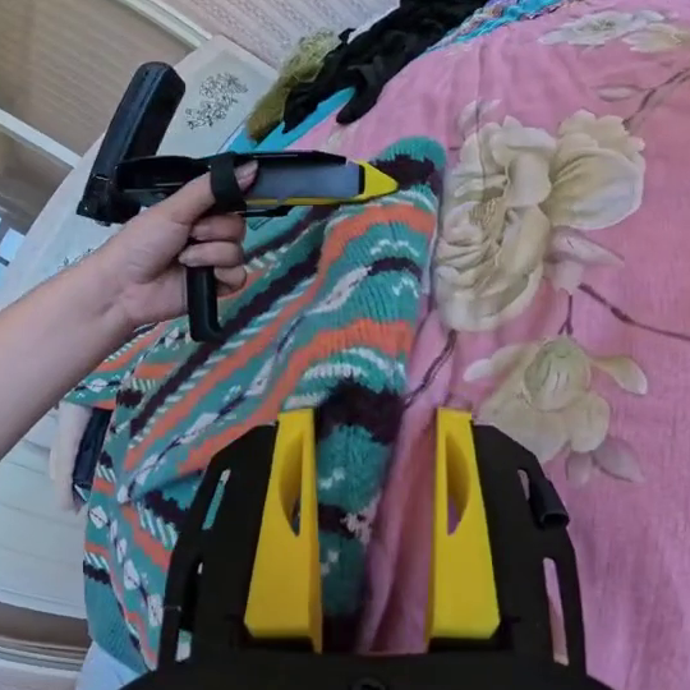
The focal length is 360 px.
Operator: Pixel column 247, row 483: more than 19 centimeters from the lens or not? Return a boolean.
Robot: false
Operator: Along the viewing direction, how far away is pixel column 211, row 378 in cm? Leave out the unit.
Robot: 29.8
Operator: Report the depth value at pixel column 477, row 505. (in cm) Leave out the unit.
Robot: 7.4
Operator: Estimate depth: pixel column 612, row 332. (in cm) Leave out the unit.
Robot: 11.1
